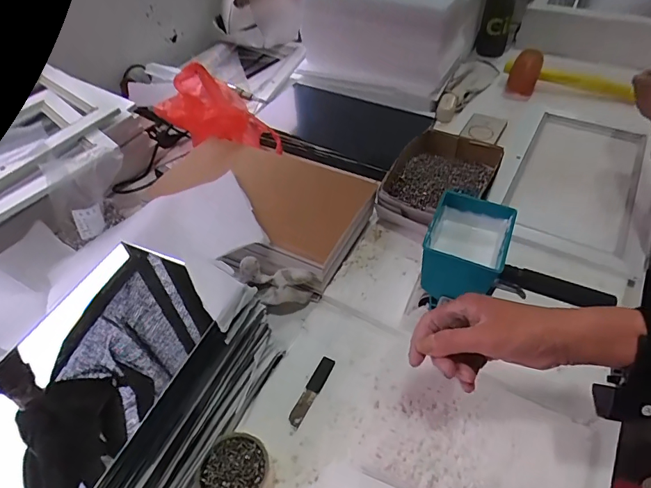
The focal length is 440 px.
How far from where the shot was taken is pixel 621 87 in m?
1.069

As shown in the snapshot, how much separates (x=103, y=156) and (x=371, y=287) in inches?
19.42

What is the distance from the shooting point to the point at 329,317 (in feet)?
2.275

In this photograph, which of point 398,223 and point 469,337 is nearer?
point 469,337

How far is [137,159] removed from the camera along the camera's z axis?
100.1 centimetres

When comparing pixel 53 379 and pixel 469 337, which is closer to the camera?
pixel 469 337

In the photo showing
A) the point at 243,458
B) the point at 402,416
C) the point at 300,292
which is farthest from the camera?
the point at 300,292

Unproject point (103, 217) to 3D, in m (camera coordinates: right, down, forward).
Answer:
(-0.381, -0.045, 0.766)

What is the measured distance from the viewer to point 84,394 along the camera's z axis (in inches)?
52.49

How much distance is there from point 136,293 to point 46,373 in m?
0.374

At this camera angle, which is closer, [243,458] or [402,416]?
[243,458]

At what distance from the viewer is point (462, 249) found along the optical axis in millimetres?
598

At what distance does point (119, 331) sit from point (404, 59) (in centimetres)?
114.2

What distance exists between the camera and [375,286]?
718mm

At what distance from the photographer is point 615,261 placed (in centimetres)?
72.0

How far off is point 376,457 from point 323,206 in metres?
0.465

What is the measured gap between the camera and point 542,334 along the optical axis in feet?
1.285

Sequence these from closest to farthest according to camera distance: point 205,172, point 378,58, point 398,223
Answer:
point 398,223, point 205,172, point 378,58

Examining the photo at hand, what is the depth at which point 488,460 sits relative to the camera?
531 millimetres

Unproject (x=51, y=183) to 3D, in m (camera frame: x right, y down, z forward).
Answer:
(-0.440, -0.098, 0.713)

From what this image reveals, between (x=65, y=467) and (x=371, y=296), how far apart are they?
1.167 metres

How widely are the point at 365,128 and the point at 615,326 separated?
2.946 ft

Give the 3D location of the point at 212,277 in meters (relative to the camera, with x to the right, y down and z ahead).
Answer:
(-0.130, 0.038, 0.511)
